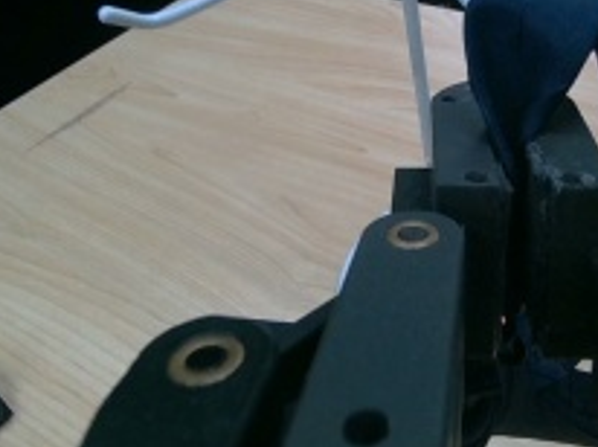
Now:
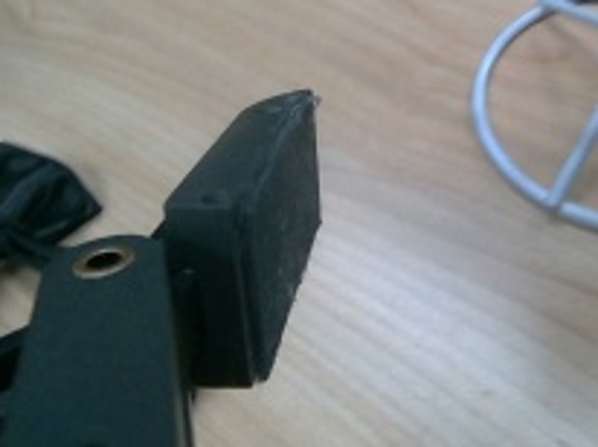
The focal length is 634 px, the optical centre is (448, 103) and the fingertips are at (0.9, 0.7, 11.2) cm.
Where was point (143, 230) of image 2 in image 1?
[50, 433]
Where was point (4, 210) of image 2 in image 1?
out of view
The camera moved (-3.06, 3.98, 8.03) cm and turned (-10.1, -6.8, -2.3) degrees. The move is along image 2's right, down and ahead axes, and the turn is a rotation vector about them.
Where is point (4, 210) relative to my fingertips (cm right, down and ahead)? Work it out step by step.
Match in image 1: out of view, so can't triangulate
Depth by eye ≈ 23.6 cm
Right of the camera ≈ -16.7 cm
Down from the camera ≈ 4.0 cm
Offset = (right, down, depth) - fingertips = (-16.7, 4.0, 23.6) - (0.9, 0.7, 11.2) = (-17.6, 3.3, 12.4) cm
If I closed now, would that point be between the fingertips? no
